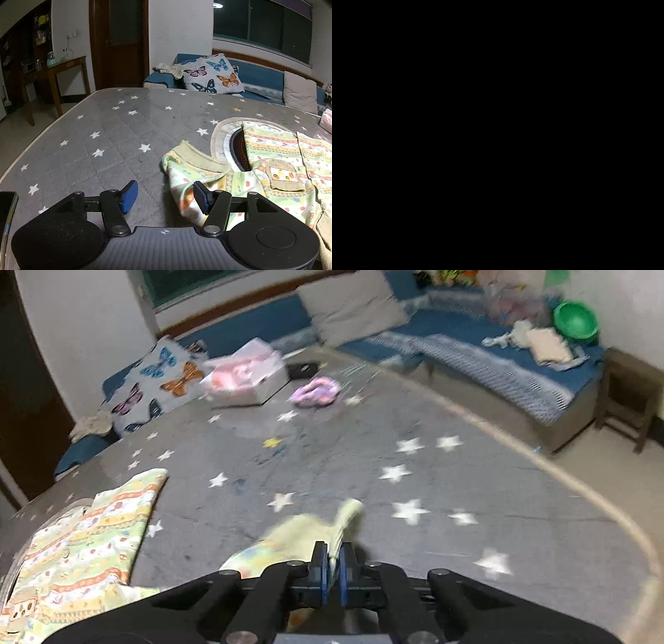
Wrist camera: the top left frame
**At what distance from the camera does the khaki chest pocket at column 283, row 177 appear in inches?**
Its depth is about 9 in.

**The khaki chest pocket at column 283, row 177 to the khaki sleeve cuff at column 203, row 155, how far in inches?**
Roughly 6 in in a straight line.

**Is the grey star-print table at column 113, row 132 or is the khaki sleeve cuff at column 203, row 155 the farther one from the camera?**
The grey star-print table lies farther out.

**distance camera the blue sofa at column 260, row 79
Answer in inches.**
Roughly 64 in from the viewpoint.

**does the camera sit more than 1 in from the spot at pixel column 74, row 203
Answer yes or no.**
Yes.

